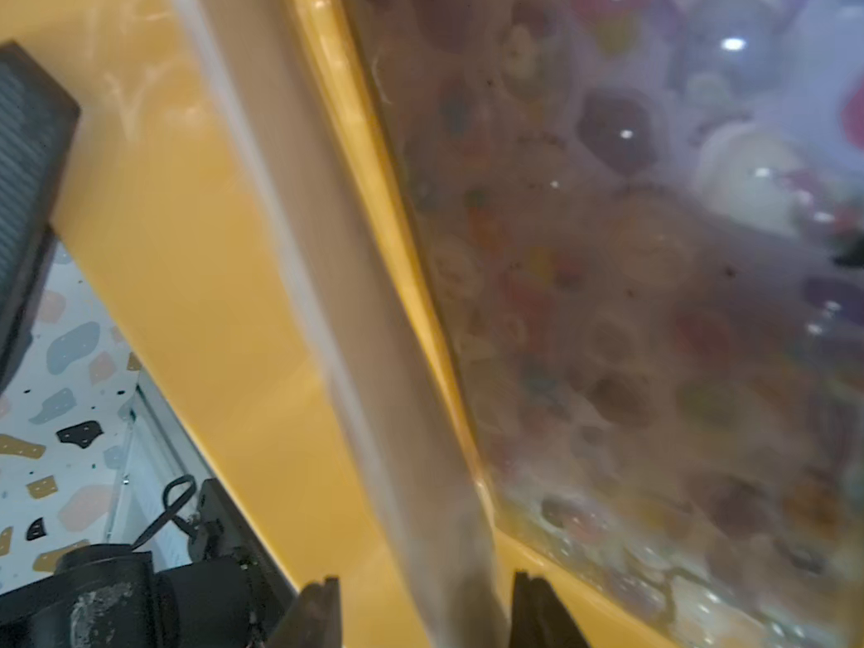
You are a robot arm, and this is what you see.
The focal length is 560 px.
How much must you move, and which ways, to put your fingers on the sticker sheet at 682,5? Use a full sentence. For the tool tip to get to the sticker sheet at 682,5, move it 2.9 cm right, 8.7 cm up and 0.8 cm forward.
